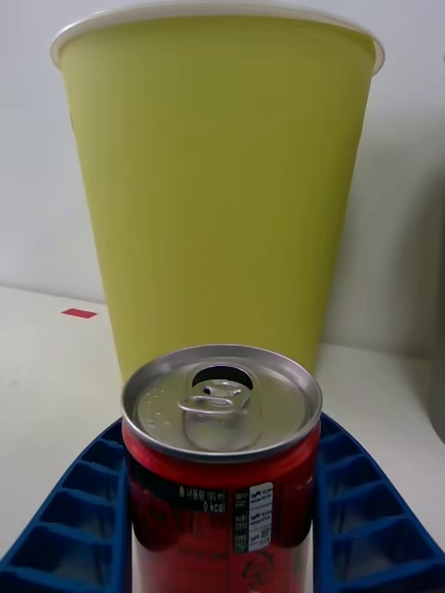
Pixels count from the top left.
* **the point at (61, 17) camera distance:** 39.1 centimeters.
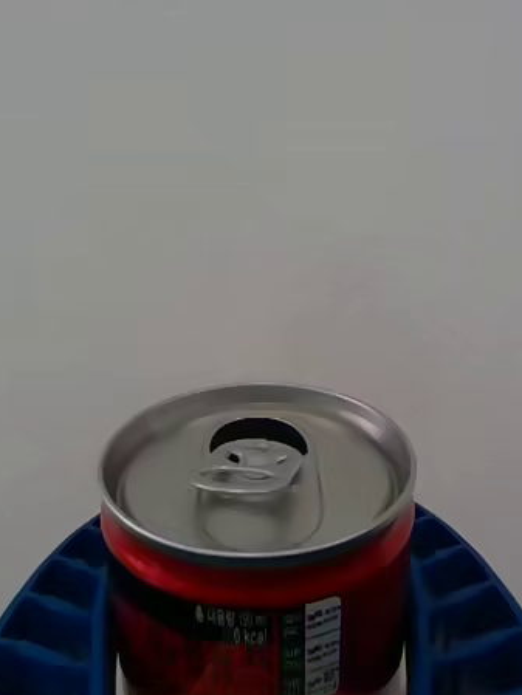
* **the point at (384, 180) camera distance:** 24.3 centimeters.
